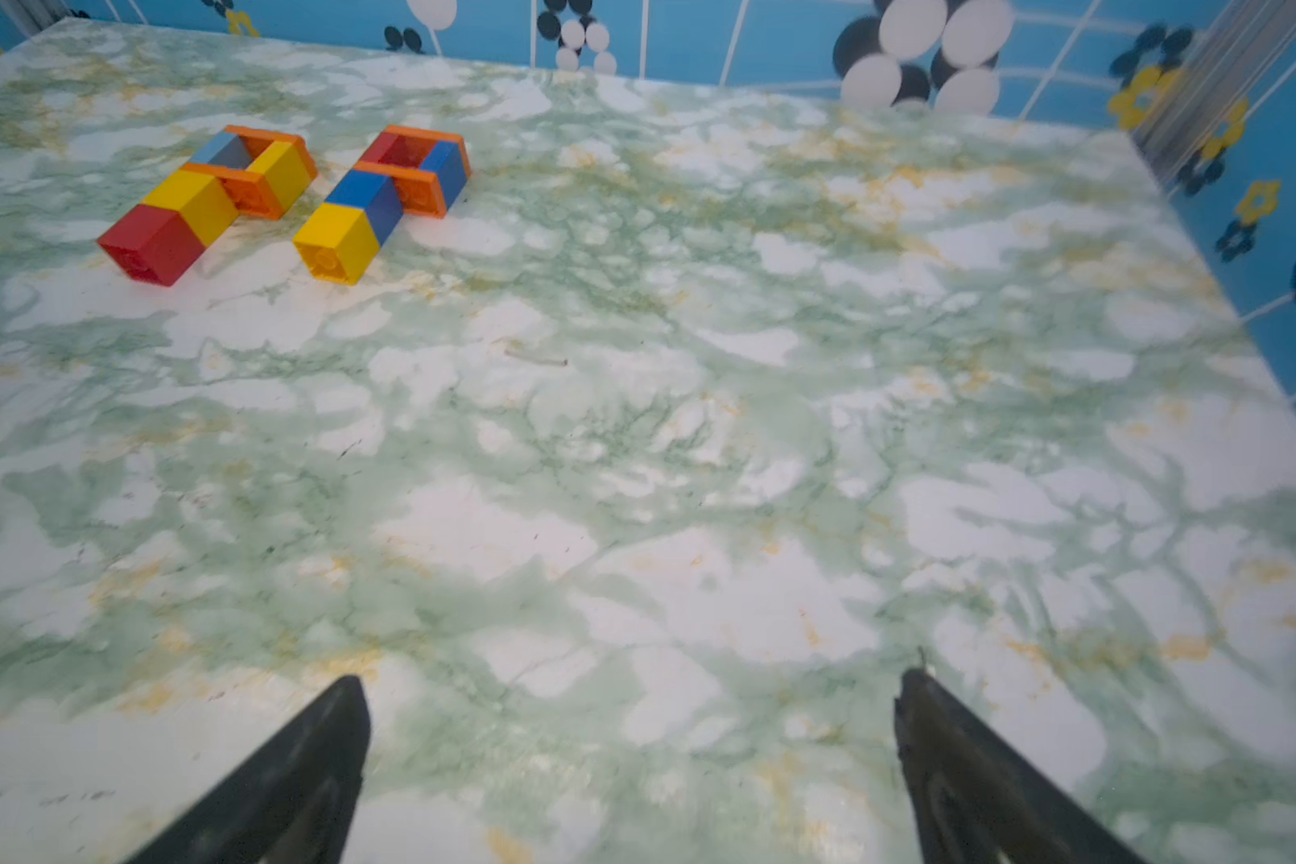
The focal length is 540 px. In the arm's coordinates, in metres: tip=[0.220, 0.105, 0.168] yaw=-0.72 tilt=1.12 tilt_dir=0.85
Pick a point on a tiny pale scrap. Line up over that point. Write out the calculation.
Tiny pale scrap: at (535, 358)
Spot straight below the gripper: (626, 784)
Gap right in the picture ≈ -0.058 m
Gap up in the picture ≈ 0.211 m
Picture right, in the arm's axes = (cos(yaw), sin(yaw)) = (cos(-0.72), sin(-0.72)) = (0.752, -0.659)
Picture up, in the arm's axes = (-sin(yaw), cos(yaw)) = (0.659, 0.752)
Move = gap right × picture right + gap up × picture up = -0.058 × (0.752, -0.659) + 0.211 × (0.659, 0.752) = (0.095, 0.197) m
New position = tip + move = (0.220, 0.105) + (0.095, 0.197) = (0.315, 0.302) m
Distance to move = √(0.095² + 0.197²) = 0.219 m
Lined up already (within 0.02 m)? 0.219 ≥ 0.02, so no
